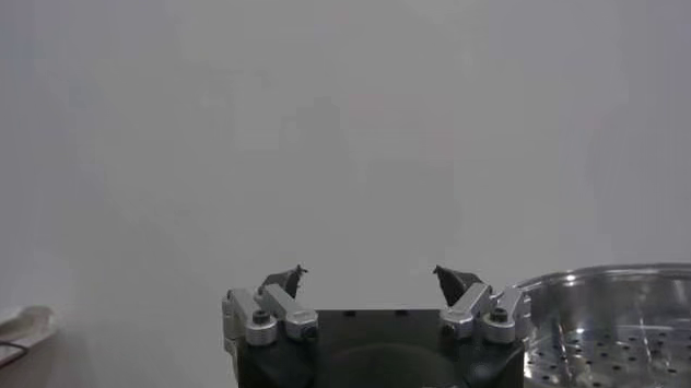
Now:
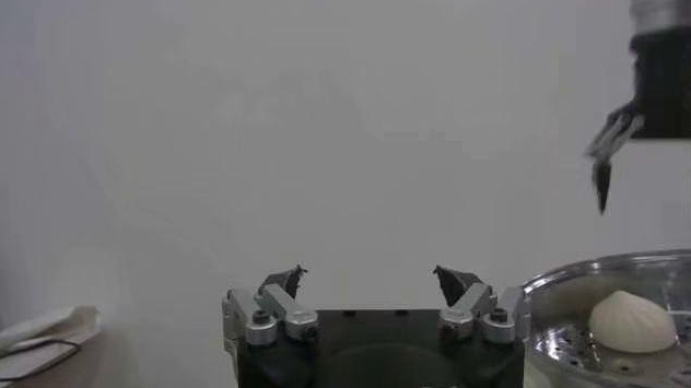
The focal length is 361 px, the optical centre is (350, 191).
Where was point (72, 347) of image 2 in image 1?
[19, 349]
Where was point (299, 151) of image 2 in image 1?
[275, 150]
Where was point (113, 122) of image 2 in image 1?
[78, 111]
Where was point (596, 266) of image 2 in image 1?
[571, 278]
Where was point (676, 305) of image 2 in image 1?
[648, 320]
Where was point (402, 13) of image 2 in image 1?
[387, 14]
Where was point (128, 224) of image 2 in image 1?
[90, 219]
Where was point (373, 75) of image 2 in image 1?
[354, 76]
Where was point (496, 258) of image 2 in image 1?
[473, 267]
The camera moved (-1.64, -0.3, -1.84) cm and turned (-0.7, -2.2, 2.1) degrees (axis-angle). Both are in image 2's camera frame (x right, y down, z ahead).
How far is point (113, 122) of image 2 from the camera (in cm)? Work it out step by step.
Match in image 1: (78, 111)
Lens distortion: small
With the camera's turn undone = (78, 111) rotated by (0.7, 2.2, -2.1) degrees = (96, 118)
Parallax in x = 96 − 113 = -17 px
Pixels from centre = 96 − 350 = -254 px
Depth = (focal length × move right − pixels from centre × move ahead) / parallax = (361 × (-1.64) − (-254) × (-1.84)) / (-17) = (-592.04 − 467.36) / (-17) = -1059.4 / (-17) = 62.3 cm
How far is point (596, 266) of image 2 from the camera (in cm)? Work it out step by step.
Match in image 1: (571, 278)
Lens distortion: small
With the camera's turn undone = (571, 278) rotated by (0.7, 2.2, -2.1) degrees = (593, 267)
Parallax in x = 593 − 596 = -3 px, too small to triangulate
Estimated depth ≈ 44.9 cm
